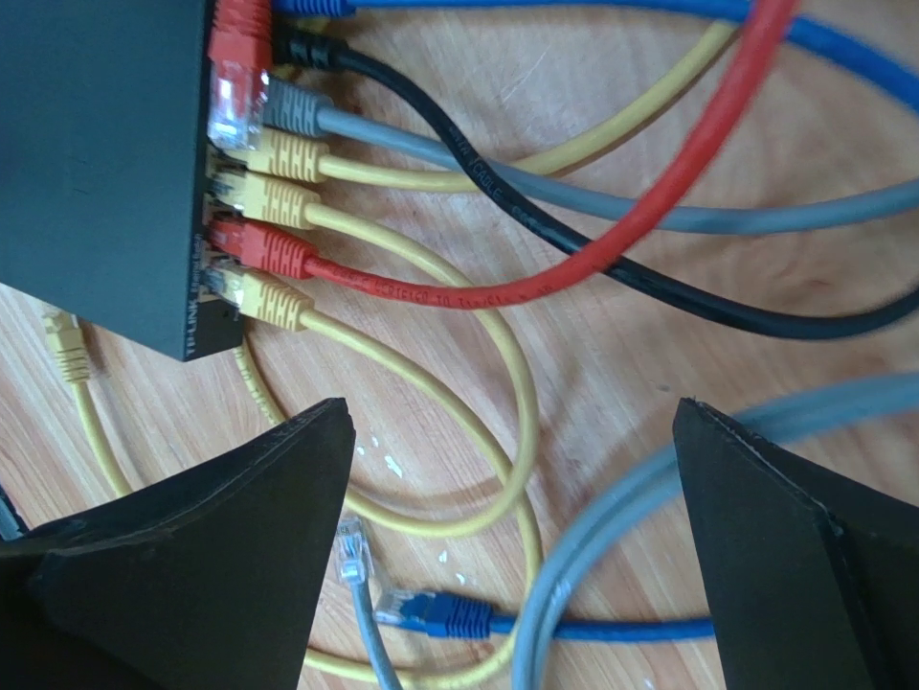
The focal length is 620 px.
Input: distance left right from fingers to the loose blue plug at (449, 614) in centimetres?
Output: left: 2.3 centimetres
